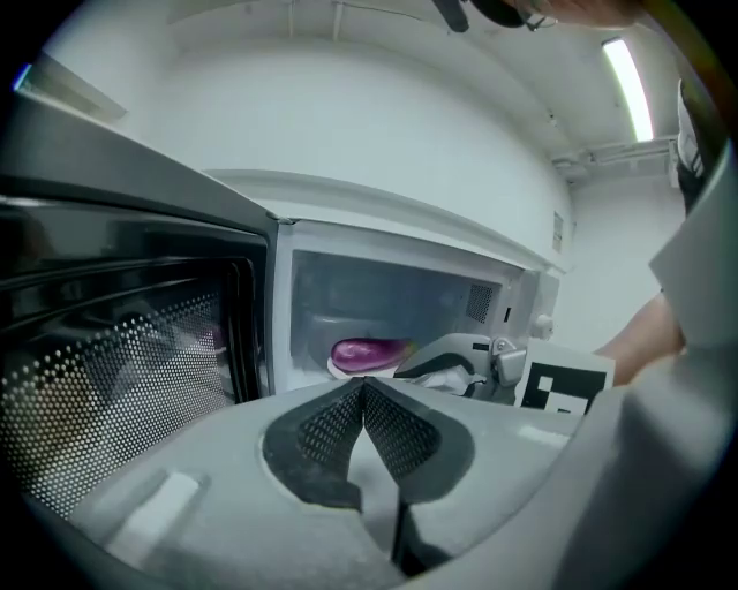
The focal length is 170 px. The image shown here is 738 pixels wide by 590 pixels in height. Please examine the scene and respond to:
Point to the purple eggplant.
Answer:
(370, 350)

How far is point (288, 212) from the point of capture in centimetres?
113.3

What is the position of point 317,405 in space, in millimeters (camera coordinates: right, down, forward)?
(-22, 51, 69)

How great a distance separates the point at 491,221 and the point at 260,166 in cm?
195.2

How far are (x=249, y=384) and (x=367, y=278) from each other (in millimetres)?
377

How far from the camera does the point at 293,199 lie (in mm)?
1119

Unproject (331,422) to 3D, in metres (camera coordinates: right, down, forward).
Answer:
(-0.016, 0.062, 0.070)

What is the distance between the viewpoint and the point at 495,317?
23.0 cm

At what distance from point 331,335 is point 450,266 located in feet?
0.936

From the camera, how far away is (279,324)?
0.188 m

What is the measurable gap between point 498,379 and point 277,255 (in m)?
0.235

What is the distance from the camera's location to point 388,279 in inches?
19.09

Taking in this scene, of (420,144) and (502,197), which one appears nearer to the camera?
(420,144)

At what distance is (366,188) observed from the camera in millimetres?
1110

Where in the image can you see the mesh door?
[117, 345]

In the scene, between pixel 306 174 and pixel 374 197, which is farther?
pixel 374 197

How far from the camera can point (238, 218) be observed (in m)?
0.088

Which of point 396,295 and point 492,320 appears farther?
point 396,295

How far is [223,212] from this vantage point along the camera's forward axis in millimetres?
73
